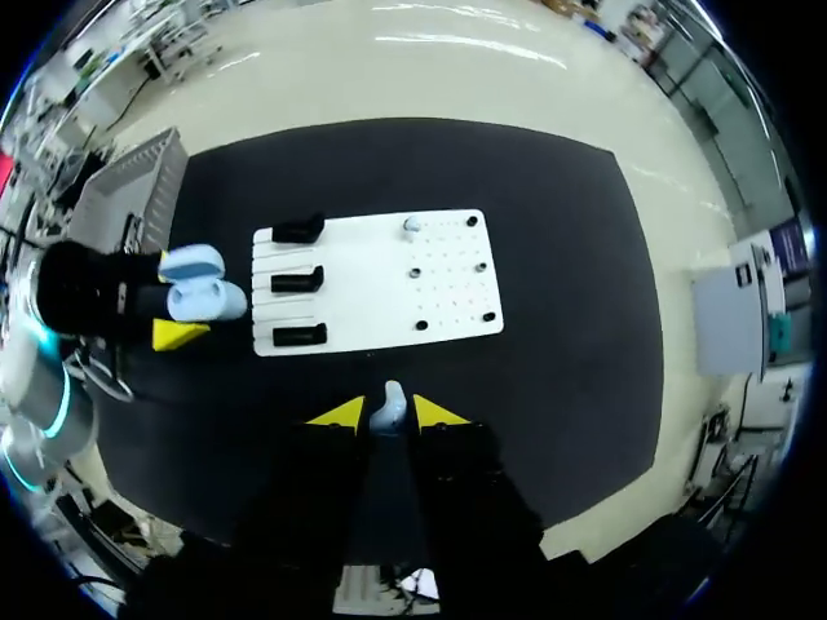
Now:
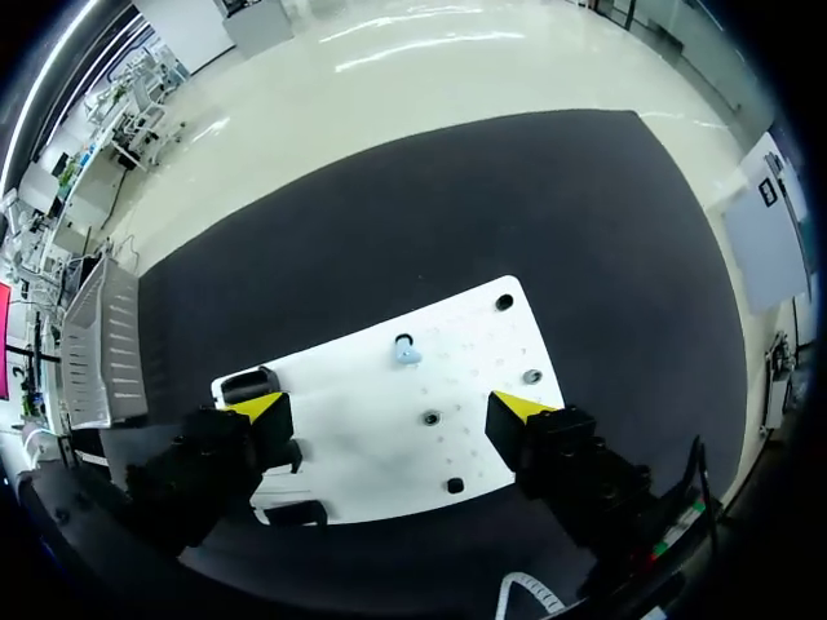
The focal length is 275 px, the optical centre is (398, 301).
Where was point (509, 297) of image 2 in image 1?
[475, 219]
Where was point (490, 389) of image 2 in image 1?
[453, 267]
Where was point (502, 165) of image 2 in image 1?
[491, 153]
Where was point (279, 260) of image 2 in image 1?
[334, 164]
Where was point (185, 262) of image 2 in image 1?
[247, 150]
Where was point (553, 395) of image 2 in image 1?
[492, 285]
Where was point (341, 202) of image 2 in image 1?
[385, 143]
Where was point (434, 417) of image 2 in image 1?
[417, 272]
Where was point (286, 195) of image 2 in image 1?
[346, 128]
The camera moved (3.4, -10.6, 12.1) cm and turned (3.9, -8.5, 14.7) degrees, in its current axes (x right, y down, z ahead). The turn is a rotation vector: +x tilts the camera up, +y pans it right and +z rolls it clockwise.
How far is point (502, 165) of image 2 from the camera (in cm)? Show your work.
In image 1: (491, 153)
Lens distortion: too large to triangulate
Depth by eye ≈ 23.6 cm
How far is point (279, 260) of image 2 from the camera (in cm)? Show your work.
In image 1: (334, 164)
Lens distortion: too large to triangulate
Depth by eye ≈ 24.4 cm
